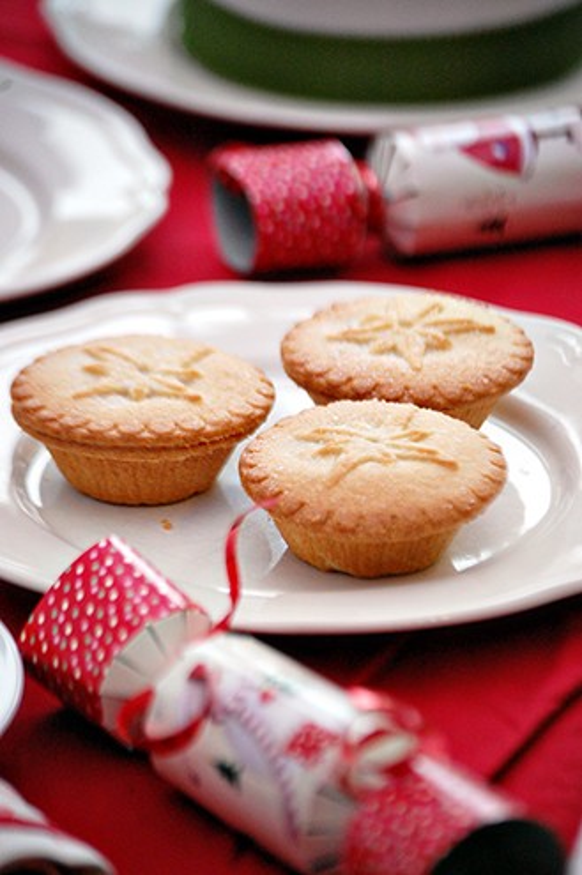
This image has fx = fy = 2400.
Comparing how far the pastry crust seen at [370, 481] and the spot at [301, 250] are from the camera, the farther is the spot at [301, 250].
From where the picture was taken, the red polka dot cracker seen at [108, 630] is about 22.7 inches away.
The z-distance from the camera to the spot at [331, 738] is 20.8 inches.
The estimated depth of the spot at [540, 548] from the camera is 25.6 inches.
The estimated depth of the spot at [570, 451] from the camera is 27.8 inches.
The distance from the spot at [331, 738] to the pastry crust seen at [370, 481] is 4.7 inches.
